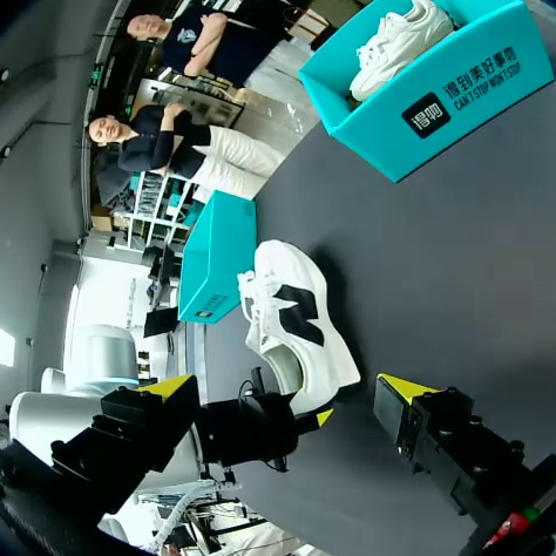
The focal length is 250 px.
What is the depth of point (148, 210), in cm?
345.0
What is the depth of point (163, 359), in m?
1.86
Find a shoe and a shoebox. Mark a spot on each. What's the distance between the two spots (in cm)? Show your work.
Shoe: at (295, 334), depth ≈ 31.9 cm
Shoebox: at (417, 102), depth ≈ 19.5 cm
Difference across the image ≈ 30.9 cm
Depth difference = 31.9 - 19.5 = 12.4 cm
Total distance = √(difference across the image² + depth difference²) = √(30.9² + 12.4²) = 33.3 cm
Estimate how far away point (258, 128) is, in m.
3.18
